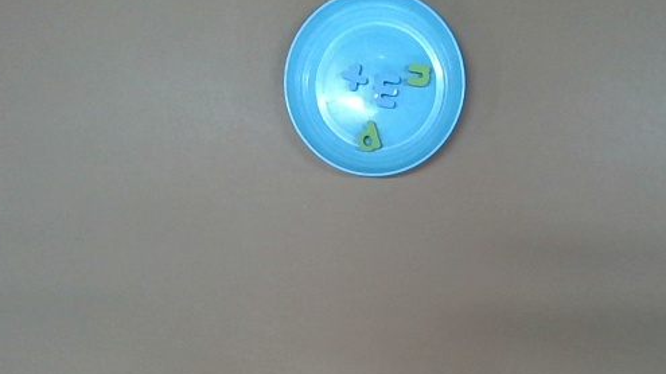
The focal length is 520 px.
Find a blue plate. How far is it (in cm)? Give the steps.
Pixel: (374, 65)
Opposite edges: (284, 82), (464, 82)
Size in the image = 464 - 284 = 180 px
Physical size ~ 19.9 cm
Distance from the camera = focal length * physical size / size in the image = 520 * 19.9 / 180 = 57.5 cm
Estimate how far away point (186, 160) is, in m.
0.617
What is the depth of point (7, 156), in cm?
62.3
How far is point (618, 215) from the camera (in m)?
0.612
